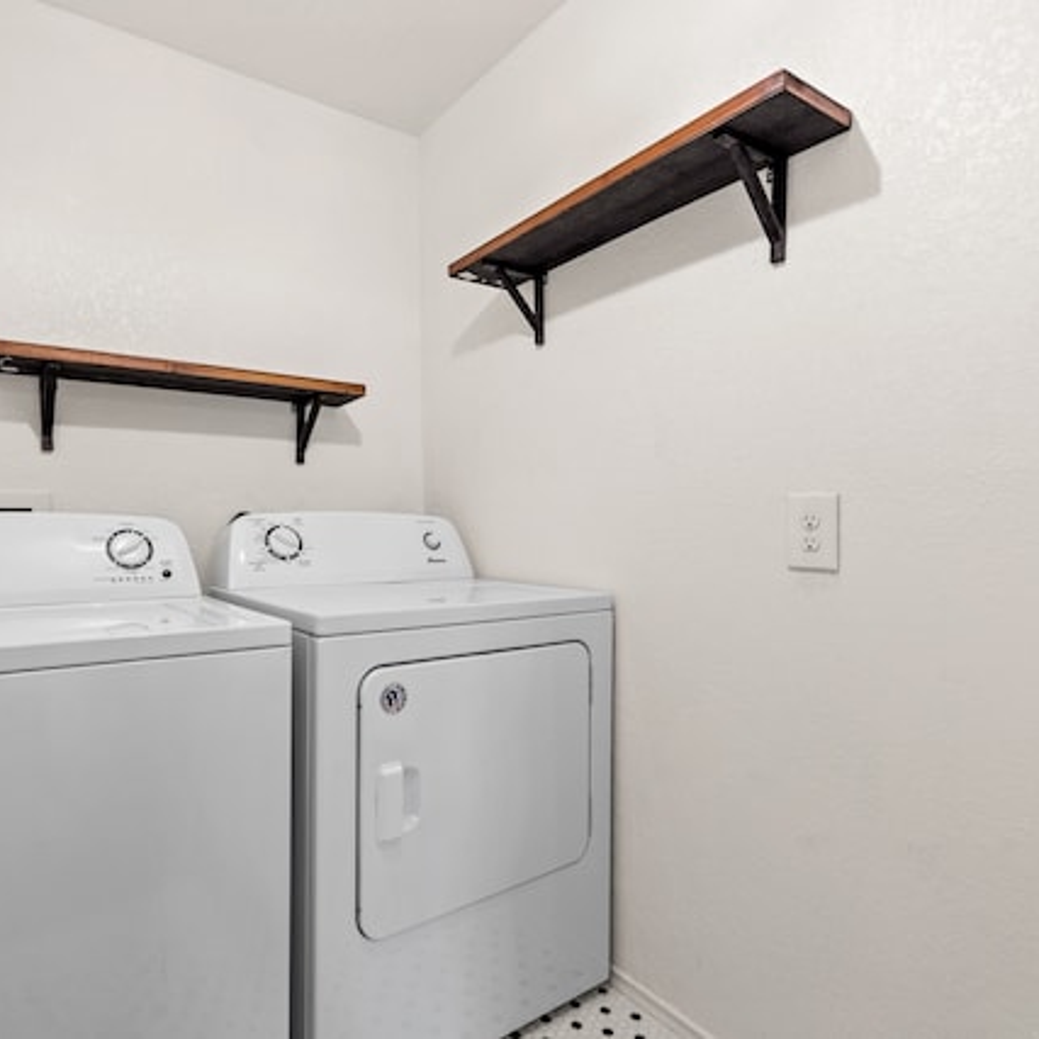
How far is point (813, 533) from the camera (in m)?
1.166
